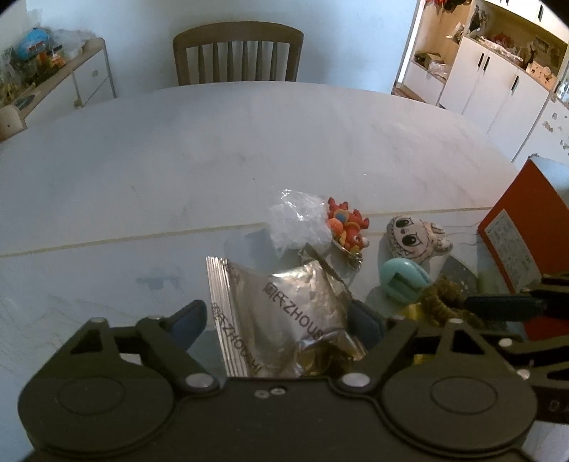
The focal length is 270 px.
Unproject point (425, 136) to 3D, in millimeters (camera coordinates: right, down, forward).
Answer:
(205, -144, 322)

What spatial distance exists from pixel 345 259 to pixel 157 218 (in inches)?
5.97

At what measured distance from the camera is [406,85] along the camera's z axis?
88.19 inches

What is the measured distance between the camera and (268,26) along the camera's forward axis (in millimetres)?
656

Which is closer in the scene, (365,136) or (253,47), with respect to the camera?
(365,136)

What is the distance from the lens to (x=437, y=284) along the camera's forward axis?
0.153 metres

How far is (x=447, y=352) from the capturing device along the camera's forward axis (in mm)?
63

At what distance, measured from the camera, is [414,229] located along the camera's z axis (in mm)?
176

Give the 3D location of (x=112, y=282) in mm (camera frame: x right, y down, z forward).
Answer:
(-128, 35, 161)

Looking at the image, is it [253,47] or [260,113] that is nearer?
[260,113]

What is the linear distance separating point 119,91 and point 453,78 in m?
2.433

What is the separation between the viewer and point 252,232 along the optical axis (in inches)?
7.66

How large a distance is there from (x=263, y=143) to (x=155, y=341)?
0.231 metres

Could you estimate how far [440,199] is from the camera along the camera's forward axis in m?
0.244

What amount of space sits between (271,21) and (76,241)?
949 millimetres

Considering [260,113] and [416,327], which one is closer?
[416,327]

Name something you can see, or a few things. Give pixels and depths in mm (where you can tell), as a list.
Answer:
- clear crumpled bag [298,224]
- teal ring [401,281]
- bench [142,160]: 239 mm
- drawn-face plush [415,238]: 172 mm
- silver foil packet [285,313]: 121 mm
- red toy keychain [346,224]: 186 mm

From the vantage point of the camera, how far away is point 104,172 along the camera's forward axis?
22.9 centimetres
